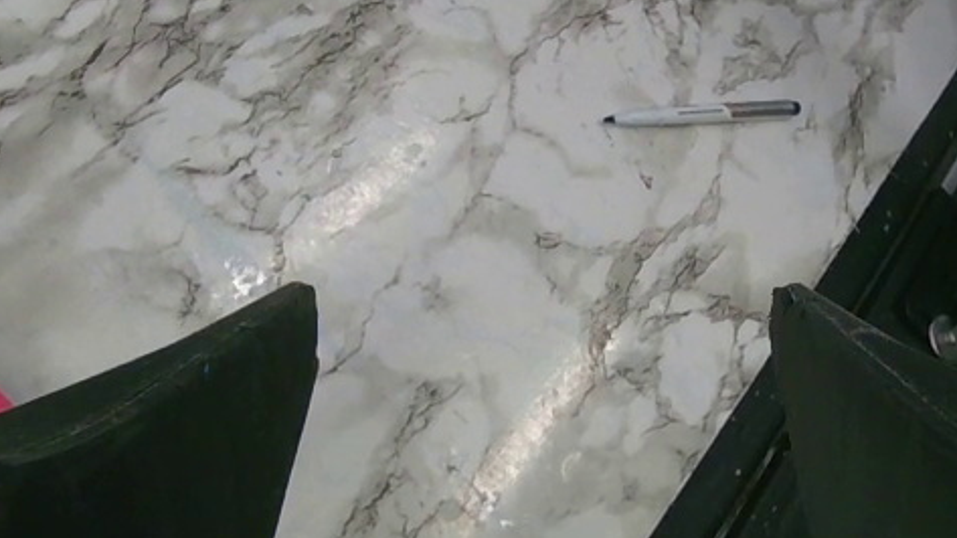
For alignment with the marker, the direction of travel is right.
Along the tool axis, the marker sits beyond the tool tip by 25.1 cm.
